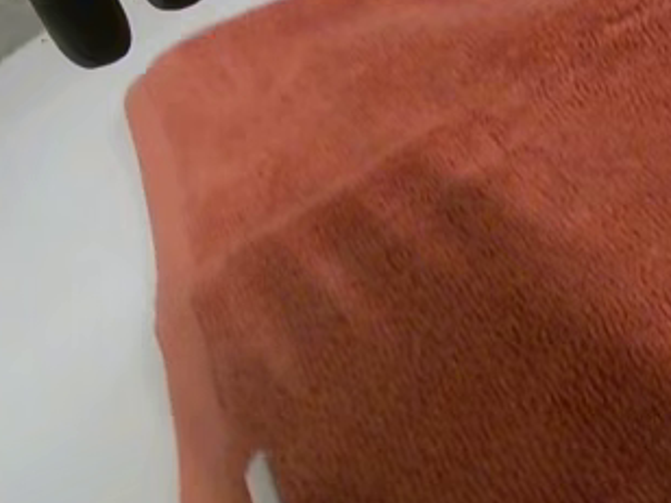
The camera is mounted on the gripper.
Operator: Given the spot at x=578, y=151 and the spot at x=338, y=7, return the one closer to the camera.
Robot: The spot at x=578, y=151.
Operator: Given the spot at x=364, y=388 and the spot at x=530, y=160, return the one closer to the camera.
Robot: The spot at x=364, y=388.
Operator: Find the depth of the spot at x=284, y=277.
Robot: 0.250 metres or so.
